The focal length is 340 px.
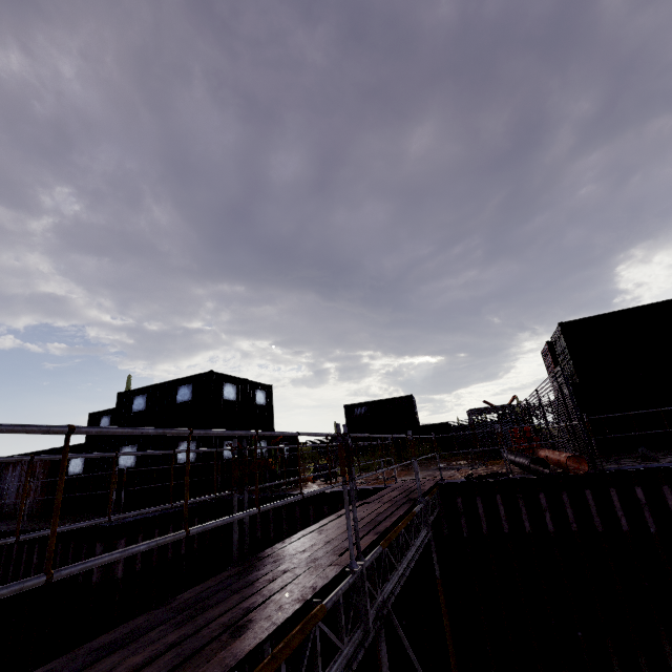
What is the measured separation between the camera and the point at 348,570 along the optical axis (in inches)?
132

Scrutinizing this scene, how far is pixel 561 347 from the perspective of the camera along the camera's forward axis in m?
14.5

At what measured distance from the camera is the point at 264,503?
11.4 m

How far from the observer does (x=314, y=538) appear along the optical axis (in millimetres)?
4676

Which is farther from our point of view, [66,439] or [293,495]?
[293,495]

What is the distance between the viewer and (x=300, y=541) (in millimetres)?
4629

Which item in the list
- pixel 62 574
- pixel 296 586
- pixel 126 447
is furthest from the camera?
pixel 126 447

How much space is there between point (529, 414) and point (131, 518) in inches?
677

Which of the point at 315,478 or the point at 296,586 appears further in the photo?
the point at 315,478

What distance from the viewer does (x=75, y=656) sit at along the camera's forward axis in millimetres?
2217

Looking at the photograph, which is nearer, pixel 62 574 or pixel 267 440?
pixel 62 574

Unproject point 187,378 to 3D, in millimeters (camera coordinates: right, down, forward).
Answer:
(-6847, 1960, 15484)

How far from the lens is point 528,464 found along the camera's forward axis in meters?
8.55

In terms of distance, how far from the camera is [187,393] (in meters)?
15.3

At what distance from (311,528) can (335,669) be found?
8.88 ft

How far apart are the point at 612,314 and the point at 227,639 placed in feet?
53.3

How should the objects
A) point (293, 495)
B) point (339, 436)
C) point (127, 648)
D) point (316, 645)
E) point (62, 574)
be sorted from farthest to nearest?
point (293, 495) → point (339, 436) → point (316, 645) → point (127, 648) → point (62, 574)

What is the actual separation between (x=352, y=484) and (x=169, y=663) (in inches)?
85.6

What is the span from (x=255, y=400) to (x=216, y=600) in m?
15.1

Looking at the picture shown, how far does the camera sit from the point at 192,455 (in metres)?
13.1

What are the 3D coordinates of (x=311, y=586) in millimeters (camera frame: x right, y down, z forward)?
(-216, 2191, 2939)

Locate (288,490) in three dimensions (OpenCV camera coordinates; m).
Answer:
(-1.79, 5.79, 12.57)

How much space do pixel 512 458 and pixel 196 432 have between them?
1175cm
